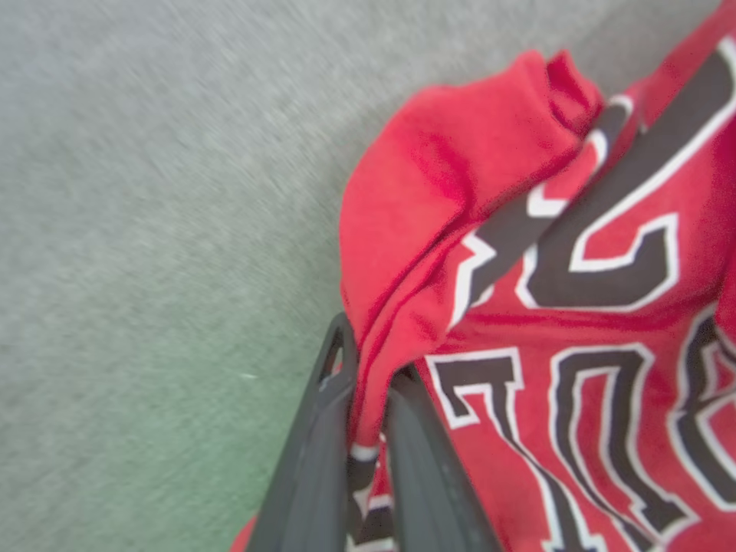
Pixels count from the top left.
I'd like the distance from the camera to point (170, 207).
0.112 meters from the camera.
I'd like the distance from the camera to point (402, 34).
0.114 meters from the camera.
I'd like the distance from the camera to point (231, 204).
0.112 meters from the camera.
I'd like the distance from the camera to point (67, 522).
0.110 meters from the camera.
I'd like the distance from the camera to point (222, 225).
0.112 meters from the camera.
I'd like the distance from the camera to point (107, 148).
0.112 meters from the camera.
